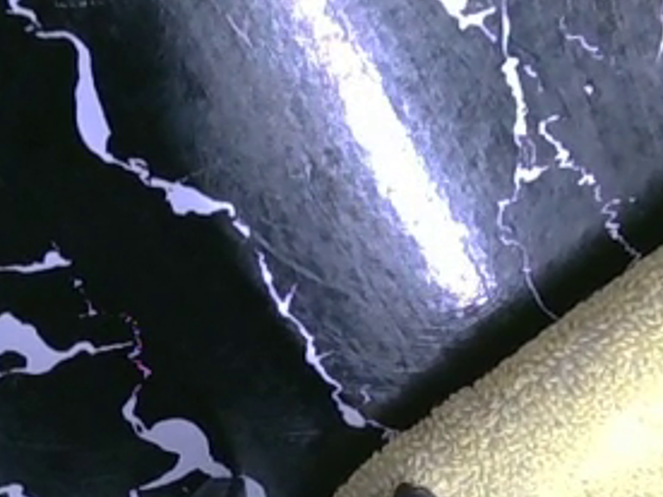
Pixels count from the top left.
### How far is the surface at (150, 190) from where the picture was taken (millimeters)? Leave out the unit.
126

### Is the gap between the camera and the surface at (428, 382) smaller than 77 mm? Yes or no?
No

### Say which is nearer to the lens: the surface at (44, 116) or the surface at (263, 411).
surface at (44, 116)

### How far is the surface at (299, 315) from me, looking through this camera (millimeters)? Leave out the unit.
139

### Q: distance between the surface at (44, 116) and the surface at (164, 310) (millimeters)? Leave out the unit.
31

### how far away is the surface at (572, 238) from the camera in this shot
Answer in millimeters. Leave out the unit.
148

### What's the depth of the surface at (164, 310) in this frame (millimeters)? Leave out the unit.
133

